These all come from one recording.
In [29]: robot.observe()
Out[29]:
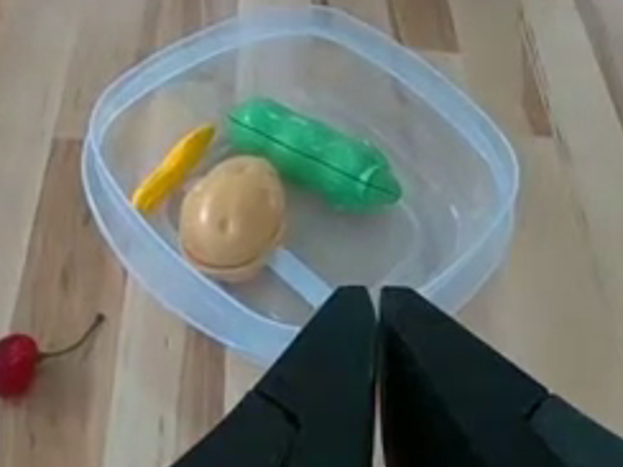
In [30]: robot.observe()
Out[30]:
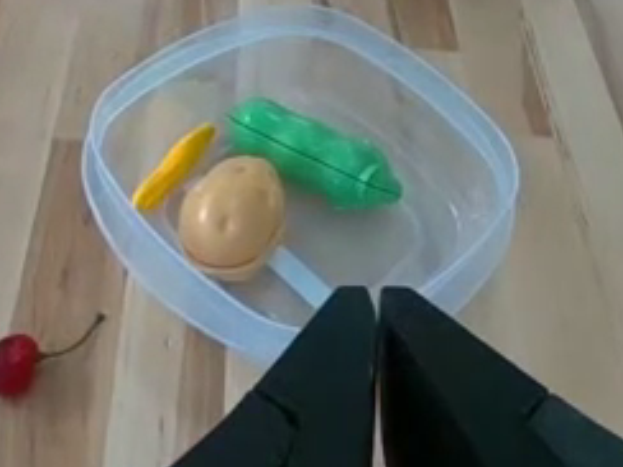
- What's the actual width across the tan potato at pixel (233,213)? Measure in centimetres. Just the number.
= 4.6
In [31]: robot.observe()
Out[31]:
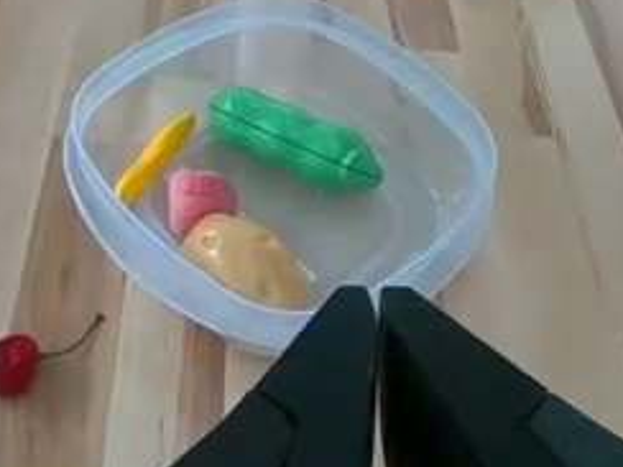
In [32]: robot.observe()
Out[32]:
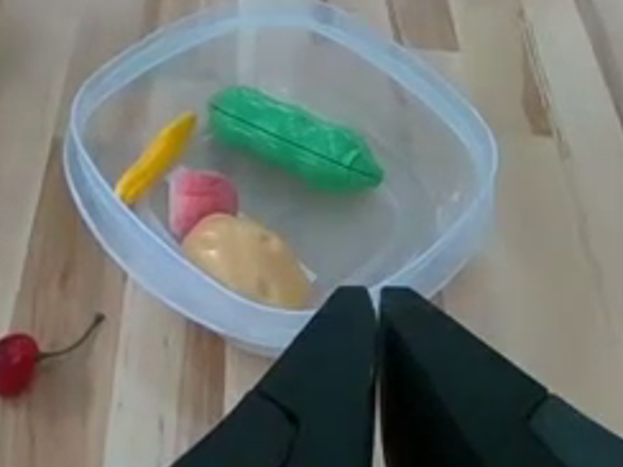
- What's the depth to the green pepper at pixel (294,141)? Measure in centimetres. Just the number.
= 39.2
